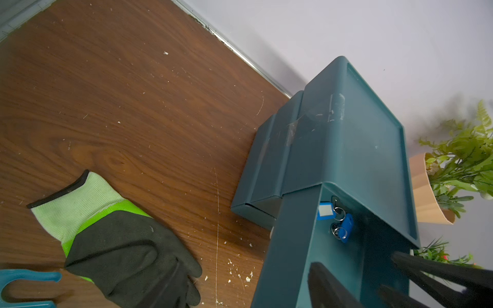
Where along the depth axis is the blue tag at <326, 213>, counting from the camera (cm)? Somewhere near 24.9cm.
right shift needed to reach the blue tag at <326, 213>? yes
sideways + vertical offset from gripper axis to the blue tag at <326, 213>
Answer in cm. You'd move 11.5cm right and 8.0cm down.
